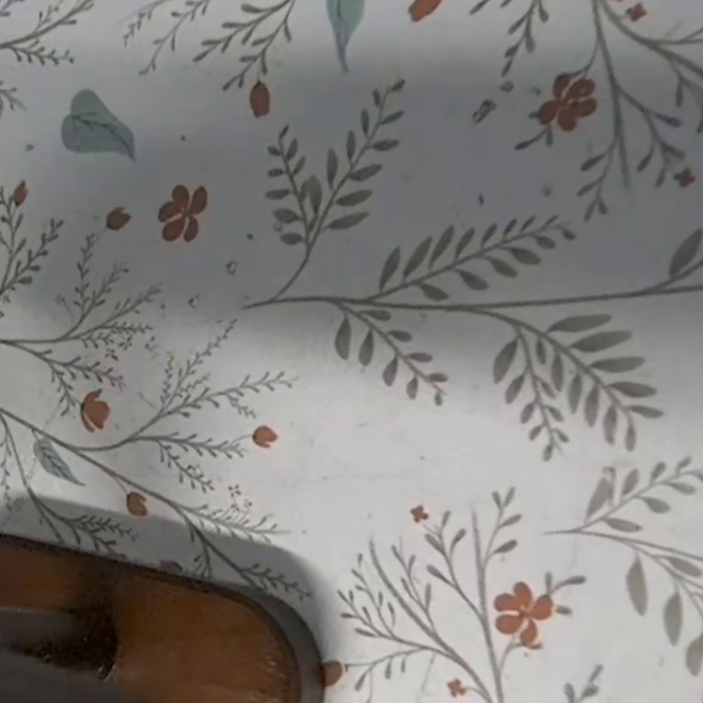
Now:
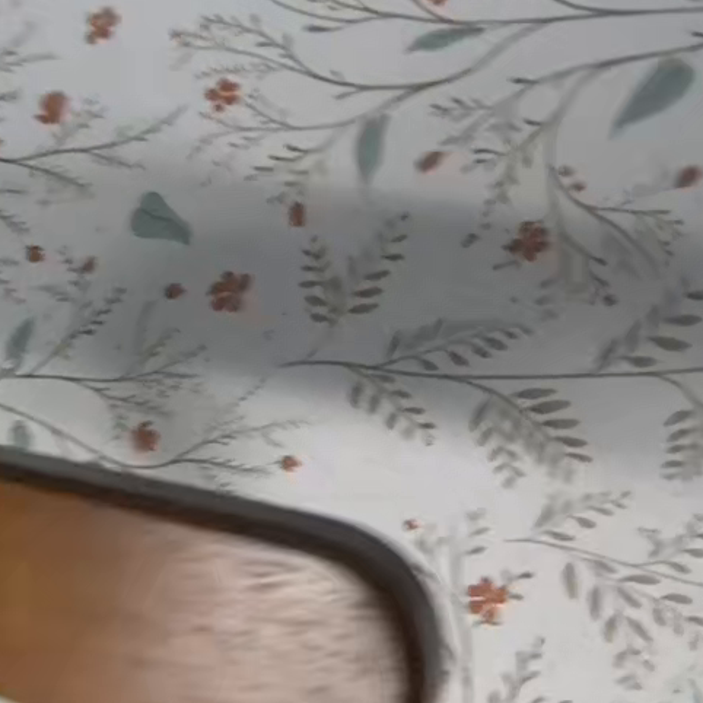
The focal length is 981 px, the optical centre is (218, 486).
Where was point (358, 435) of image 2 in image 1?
[348, 394]
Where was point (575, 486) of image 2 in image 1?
[641, 453]
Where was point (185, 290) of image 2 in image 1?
[131, 217]
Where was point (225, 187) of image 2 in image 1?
[170, 73]
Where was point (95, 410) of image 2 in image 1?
[38, 380]
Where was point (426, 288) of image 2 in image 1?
[429, 185]
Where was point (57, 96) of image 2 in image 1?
out of view
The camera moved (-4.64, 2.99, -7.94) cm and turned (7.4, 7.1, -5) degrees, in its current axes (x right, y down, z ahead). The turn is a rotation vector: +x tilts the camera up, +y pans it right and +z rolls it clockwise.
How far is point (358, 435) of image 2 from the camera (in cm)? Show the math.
Same point in image 1: (348, 394)
Lens distortion: small
Corrected for the turn = (348, 394) rotated by (-7.4, -7.1, 5) degrees = (227, 527)
Parallax in x = 227 - 358 = -131 px
Pixels from centre = 227 - 218 = 9 px
Depth = (focal length * move right - pixels from centre * move ahead) / parallax = (981 * (-4.64) - 9 * (-7.94)) / (-131) = (-4551.84 - (-71.46)) / (-131) = -4480.38 / (-131) = 34.2 cm
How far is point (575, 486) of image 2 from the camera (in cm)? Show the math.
Same point in image 1: (641, 453)
Lens distortion: small
Corrected for the turn = (641, 453) rotated by (-7.4, -7.1, 5) degrees = (501, 609)
Parallax in y = 609 - 486 = 123 px
Pixels from centre = 609 - 486 = 123 px
Depth = (focal length * move down - pixels from centre * move ahead) / parallax = (981 * 2.99 - 123 * (-7.94)) / 123 = (2933.19 - (-976.62)) / 123 = 3909.81 / 123 = 31.8 cm
